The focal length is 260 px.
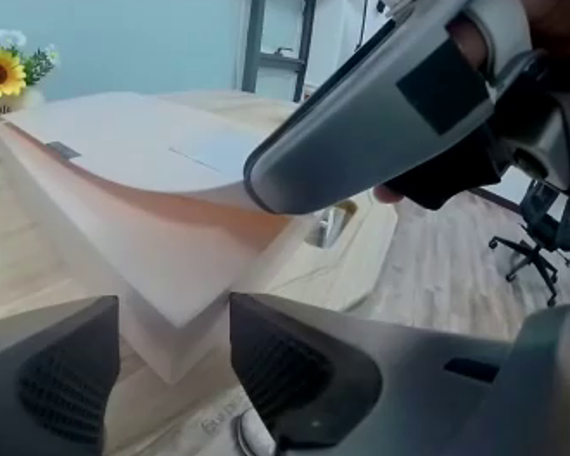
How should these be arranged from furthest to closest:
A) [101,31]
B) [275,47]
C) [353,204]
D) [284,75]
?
[284,75] > [275,47] > [101,31] > [353,204]

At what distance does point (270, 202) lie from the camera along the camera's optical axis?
0.298 ft

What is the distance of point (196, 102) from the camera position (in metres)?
0.65

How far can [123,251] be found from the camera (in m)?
0.10

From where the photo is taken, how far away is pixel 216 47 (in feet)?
4.06

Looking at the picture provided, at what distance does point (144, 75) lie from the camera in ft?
3.05

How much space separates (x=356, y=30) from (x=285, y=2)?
1035 millimetres

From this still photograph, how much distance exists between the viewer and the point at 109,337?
80 millimetres

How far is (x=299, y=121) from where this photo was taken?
76mm

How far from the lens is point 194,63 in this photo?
1.15 m

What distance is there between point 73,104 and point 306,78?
7.704 ft

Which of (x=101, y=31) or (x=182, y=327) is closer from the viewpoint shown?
(x=182, y=327)

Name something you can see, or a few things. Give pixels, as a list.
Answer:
- pale pink box (135, 190)

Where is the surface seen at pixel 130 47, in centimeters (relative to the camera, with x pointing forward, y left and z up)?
(79.5, 61.4, 77.9)

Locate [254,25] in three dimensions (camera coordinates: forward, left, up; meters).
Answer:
(1.340, 0.093, 1.253)

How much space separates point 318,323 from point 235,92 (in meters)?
1.05

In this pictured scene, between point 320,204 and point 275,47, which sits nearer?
point 320,204

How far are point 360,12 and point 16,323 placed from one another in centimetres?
324.1
